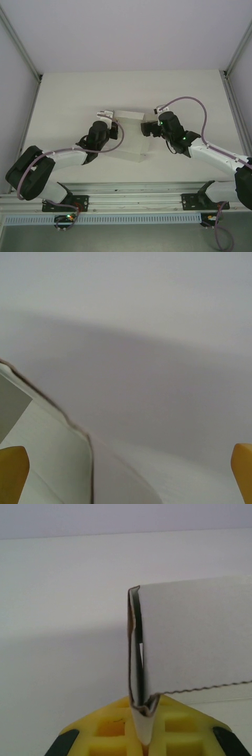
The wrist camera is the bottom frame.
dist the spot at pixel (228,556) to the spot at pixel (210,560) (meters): 0.06
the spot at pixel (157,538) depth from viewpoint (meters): 0.48
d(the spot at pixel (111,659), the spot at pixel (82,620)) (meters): 0.07
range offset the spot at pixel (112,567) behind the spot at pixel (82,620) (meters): 0.09
